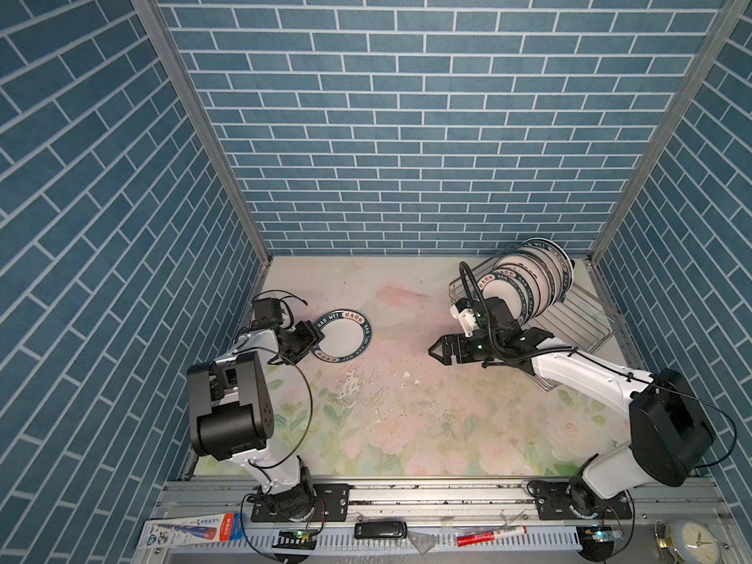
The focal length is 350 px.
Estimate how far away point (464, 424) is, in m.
0.87
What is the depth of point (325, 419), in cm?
87.3
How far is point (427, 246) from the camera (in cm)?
124.4
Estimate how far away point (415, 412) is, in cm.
88.2
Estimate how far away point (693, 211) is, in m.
0.83
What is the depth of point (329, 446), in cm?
83.2
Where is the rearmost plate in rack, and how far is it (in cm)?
(543, 239), 100.6 cm
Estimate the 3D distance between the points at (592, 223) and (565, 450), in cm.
73.9
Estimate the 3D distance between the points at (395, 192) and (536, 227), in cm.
49.7
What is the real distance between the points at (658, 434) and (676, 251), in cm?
64.3
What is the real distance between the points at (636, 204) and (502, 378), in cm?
67.5
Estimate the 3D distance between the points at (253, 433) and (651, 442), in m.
0.53
